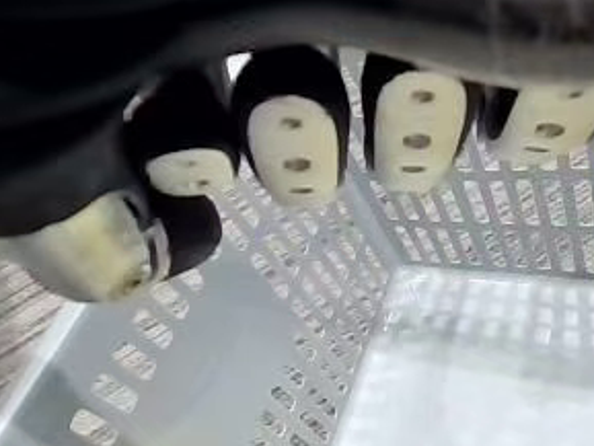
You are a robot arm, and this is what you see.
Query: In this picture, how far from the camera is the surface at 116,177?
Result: 8.6 centimetres from the camera.
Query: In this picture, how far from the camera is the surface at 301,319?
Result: 30.2 centimetres from the camera.
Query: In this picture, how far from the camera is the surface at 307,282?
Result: 30.2 centimetres from the camera.
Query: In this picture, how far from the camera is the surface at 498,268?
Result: 37.4 centimetres from the camera.
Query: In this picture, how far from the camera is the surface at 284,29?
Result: 6.6 centimetres from the camera.
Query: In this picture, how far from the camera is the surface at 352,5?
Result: 6.1 centimetres from the camera.
